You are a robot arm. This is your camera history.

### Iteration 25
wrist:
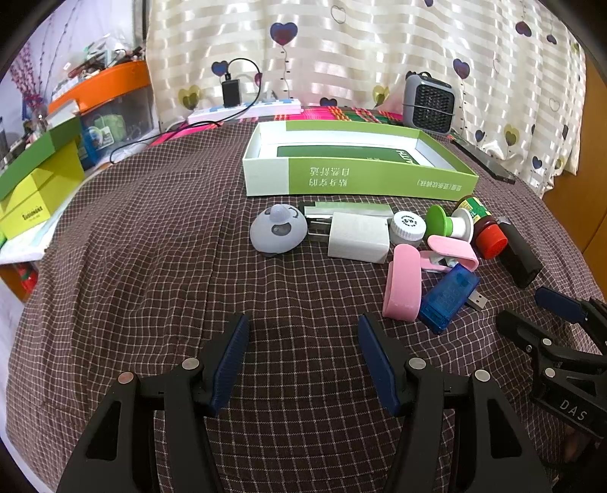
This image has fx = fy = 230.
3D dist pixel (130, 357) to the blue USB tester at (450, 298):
190 millimeters

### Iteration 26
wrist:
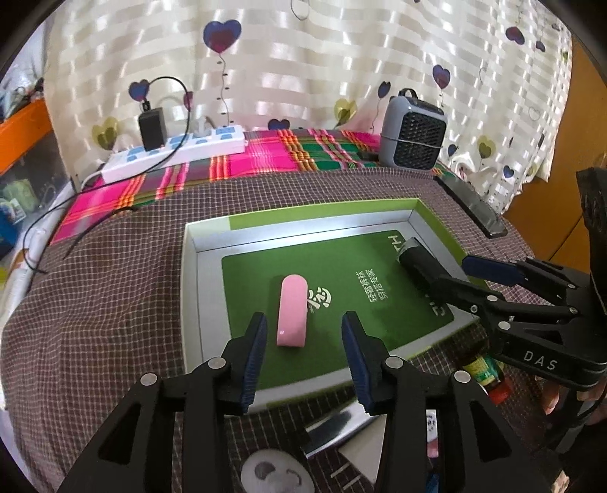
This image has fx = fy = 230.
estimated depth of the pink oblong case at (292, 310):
145 millimeters

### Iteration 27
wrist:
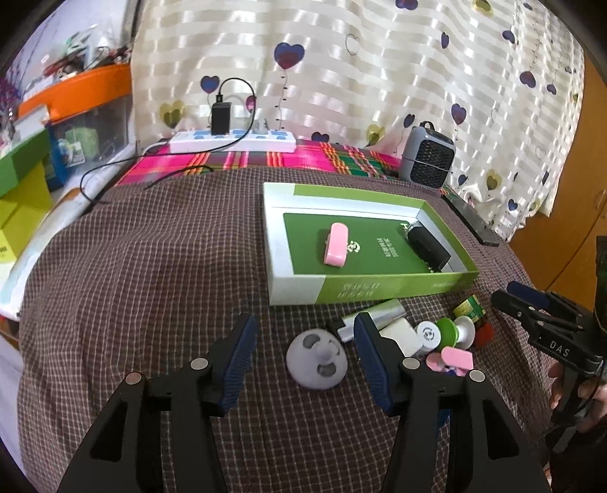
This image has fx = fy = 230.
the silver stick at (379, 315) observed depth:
188 millimeters

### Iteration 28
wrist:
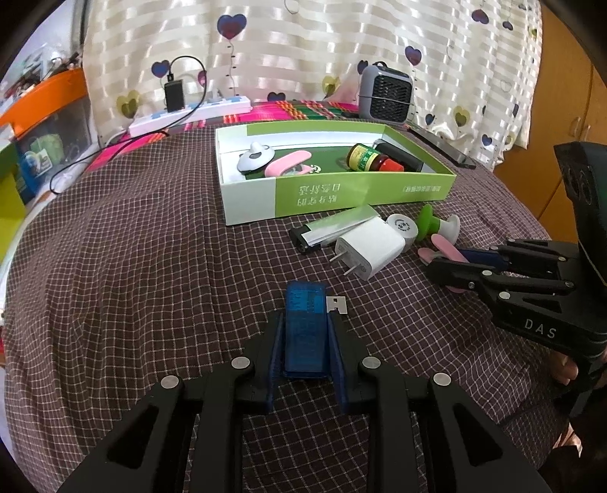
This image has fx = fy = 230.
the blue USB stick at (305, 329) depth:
110 millimeters
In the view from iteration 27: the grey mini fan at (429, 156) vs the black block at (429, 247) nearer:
the black block
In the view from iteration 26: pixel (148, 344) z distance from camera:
136 millimeters
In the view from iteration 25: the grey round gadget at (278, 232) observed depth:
147 millimeters
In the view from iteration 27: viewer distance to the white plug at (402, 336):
166 millimeters
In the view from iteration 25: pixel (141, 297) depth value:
130 millimeters
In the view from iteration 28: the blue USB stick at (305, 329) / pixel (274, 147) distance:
236 millimeters
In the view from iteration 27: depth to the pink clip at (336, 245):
216 millimeters
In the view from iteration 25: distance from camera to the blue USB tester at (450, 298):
114 millimeters
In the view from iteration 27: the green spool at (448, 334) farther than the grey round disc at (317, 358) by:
24 millimeters
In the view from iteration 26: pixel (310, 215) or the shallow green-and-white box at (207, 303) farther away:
pixel (310, 215)
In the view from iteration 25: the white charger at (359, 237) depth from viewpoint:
144 millimeters
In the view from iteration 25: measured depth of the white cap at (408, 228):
153 millimeters
